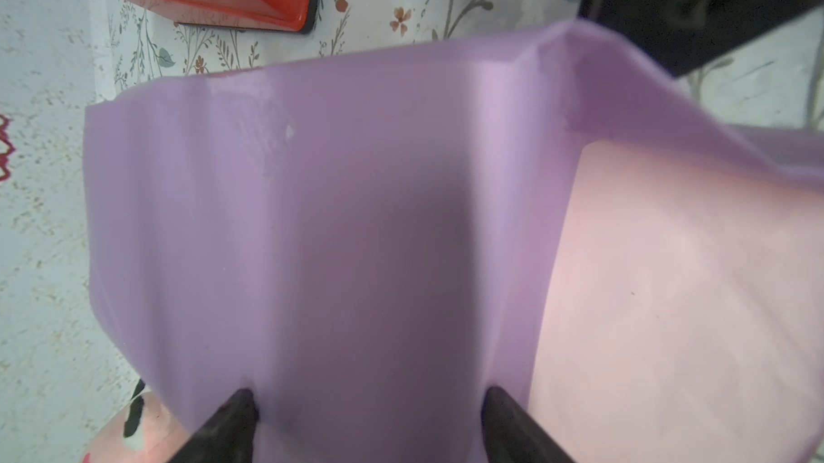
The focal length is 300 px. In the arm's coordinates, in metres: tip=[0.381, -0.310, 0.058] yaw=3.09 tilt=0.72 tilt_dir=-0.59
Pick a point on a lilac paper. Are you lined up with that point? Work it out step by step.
Lilac paper: pixel (231, 208)
Spot straight below the gripper: (370, 407)
Gap right in the picture: about -0.034 m
Gap up in the picture: about 0.057 m
Picture right, in the arm's axes = (cos(yaw), sin(yaw)) = (cos(3.09), sin(3.09)) = (-0.999, 0.052)
Picture up, in the arm's axes = (-sin(yaw), cos(yaw)) = (-0.052, -0.999)
Move = gap right * picture right + gap up * picture up = -0.034 * (-0.999, 0.052) + 0.057 * (-0.052, -0.999) = (0.031, -0.059) m
Goal = tip + move = (0.381, -0.310) + (0.031, -0.059) = (0.412, -0.369) m
Distance to move = sqrt(0.031^2 + (-0.059)^2) = 0.067 m
Lined up (within 0.02 m)? 0.067 >= 0.02, so no
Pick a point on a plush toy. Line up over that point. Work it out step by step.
Plush toy: pixel (143, 434)
Spot straight below the gripper: (370, 407)
Gap right in the picture: about -0.211 m
Gap up in the picture: about -0.108 m
Picture right, in the arm's axes = (cos(yaw), sin(yaw)) = (cos(3.09), sin(3.09)) = (-0.999, 0.052)
Picture up, in the arm's axes = (-sin(yaw), cos(yaw)) = (-0.052, -0.999)
Move = gap right * picture right + gap up * picture up = -0.211 * (-0.999, 0.052) + (-0.108) * (-0.052, -0.999) = (0.216, 0.097) m
Goal = tip + move = (0.381, -0.310) + (0.216, 0.097) = (0.597, -0.213) m
Distance to move = sqrt(0.216^2 + 0.097^2) = 0.237 m
Lined up already (within 0.02 m)? 0.237 >= 0.02, so no
